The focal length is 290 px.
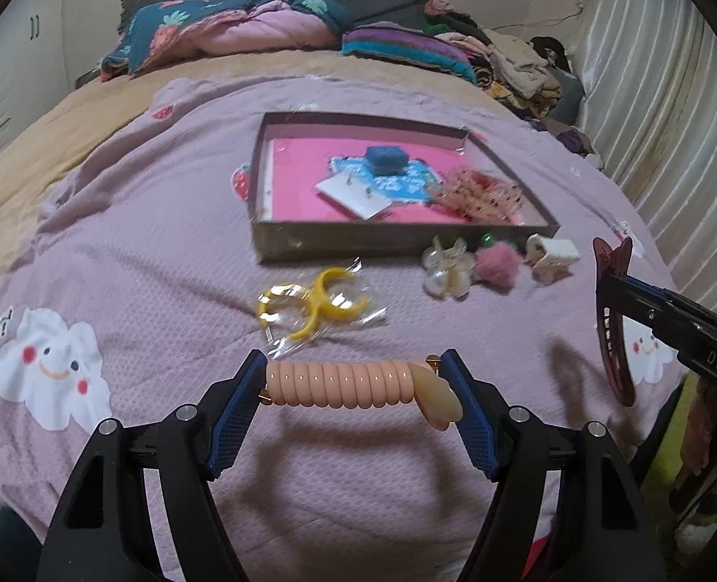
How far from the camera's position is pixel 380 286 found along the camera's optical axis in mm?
214

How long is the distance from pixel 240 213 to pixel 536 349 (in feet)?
0.91

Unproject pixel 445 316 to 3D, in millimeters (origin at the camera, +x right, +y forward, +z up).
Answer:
(64, 209, -19)

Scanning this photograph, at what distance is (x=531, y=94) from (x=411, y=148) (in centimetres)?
162.0

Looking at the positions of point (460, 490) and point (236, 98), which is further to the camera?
point (236, 98)

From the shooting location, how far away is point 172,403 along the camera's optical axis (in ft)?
0.45

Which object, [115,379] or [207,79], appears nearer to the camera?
[115,379]

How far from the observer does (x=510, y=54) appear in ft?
3.90

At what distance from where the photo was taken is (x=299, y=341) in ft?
0.58

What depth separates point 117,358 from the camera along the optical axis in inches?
5.62

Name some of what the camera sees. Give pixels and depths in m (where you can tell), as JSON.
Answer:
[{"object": "pearl clip", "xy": [447, 269], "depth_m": 0.213}, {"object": "white earring card", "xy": [352, 195], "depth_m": 0.258}, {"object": "grey tray", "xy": [399, 238], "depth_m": 0.217}, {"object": "peach spiral hair tie", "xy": [352, 383]}, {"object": "blue box", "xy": [385, 159], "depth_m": 0.292}, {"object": "yellow hoop earrings", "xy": [316, 303]}]

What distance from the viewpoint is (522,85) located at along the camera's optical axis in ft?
4.04

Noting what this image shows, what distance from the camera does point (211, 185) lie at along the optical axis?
0.25m

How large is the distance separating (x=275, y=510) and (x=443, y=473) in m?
0.09

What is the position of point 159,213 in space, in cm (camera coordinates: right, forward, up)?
(-18.5, 22.2, 7.1)

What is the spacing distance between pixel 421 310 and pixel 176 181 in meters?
0.27

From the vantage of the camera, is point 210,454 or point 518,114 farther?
point 518,114

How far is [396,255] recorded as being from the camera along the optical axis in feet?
0.76
